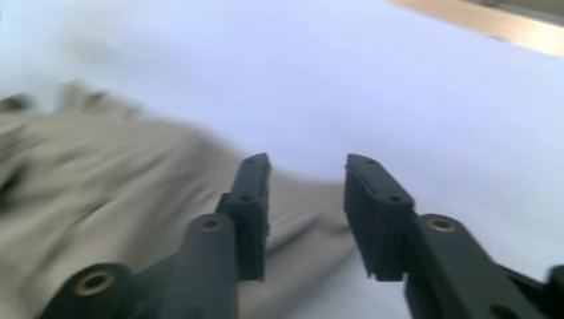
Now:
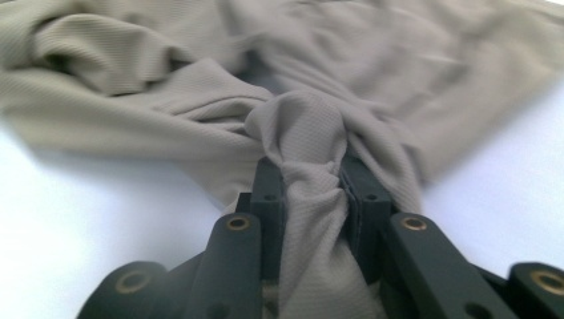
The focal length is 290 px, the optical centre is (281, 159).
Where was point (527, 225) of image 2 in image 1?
out of view
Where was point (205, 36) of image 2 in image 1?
[96, 180]
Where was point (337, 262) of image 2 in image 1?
out of view
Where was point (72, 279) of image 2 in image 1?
out of view
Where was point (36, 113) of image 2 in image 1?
out of view
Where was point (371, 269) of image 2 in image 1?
on the gripper
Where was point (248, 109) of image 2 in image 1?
hidden
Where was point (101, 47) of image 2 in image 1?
out of view
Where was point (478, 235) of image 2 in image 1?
out of view
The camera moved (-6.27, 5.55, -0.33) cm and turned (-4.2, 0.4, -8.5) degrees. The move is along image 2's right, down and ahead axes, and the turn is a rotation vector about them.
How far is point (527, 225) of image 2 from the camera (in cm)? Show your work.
In image 1: out of view, so can't triangulate
Depth by eye ≈ 13.7 cm
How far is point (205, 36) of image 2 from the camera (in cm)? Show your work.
In image 1: (96, 180)
Lens distortion: small
Corrected for the turn = (96, 180) rotated by (4.2, -0.4, 8.5) degrees = (93, 131)
Shift in x = 93 − 205 = -112 px
Pixels from centre = 93 − 281 = -188 px
Depth = (focal length × move right − pixels from centre × move ahead) ÷ shift = (290 × (-6.27) − (-188) × (-0.33)) ÷ (-112) = (-1818.3 − 62.04) ÷ (-112) = -1880.34 ÷ (-112) = 16.8 cm
